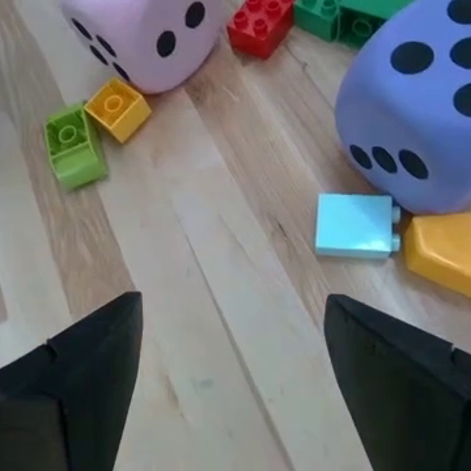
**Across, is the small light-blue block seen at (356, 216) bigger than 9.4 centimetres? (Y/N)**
N

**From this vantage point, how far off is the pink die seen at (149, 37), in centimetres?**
around 25.8 centimetres

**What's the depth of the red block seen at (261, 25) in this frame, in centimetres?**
around 28.4 centimetres

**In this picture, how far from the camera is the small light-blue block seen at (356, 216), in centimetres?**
around 23.0 centimetres

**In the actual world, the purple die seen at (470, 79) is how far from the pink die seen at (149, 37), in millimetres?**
around 174 millimetres

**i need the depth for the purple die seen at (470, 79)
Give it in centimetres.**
around 17.2 centimetres

